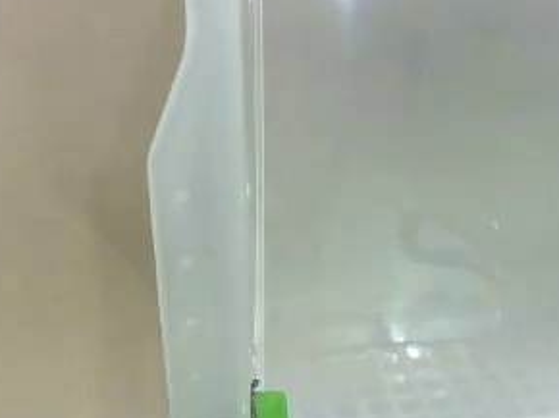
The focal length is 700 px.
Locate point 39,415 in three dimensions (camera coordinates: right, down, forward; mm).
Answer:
(-89, 77, 242)

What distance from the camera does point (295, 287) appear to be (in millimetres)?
219

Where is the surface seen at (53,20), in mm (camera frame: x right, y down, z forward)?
(-61, -53, 181)

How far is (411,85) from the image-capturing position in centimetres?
19.2

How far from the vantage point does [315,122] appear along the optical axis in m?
0.196

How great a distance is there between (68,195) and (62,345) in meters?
0.058

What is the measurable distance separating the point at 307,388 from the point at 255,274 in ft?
0.164

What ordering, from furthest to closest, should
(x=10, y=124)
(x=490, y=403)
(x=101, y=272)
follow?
(x=490, y=403) > (x=101, y=272) > (x=10, y=124)

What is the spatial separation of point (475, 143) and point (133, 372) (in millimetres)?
136

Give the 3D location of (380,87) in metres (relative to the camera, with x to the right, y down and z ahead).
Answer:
(0.028, -0.034, 0.192)

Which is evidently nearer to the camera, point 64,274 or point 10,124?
point 10,124

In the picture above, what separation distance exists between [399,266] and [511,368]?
63 millimetres

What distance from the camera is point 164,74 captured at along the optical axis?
189 millimetres

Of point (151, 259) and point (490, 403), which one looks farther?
point (490, 403)

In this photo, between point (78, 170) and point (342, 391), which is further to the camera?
point (342, 391)

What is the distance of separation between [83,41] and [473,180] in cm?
12.0

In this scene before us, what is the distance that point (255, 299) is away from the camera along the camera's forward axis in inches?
8.56

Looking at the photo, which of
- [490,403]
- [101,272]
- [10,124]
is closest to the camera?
[10,124]

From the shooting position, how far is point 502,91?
195 mm

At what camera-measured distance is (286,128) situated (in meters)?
0.196

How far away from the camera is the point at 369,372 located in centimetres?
23.5

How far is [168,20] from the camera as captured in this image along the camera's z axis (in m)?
0.183

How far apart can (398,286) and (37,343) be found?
0.124m
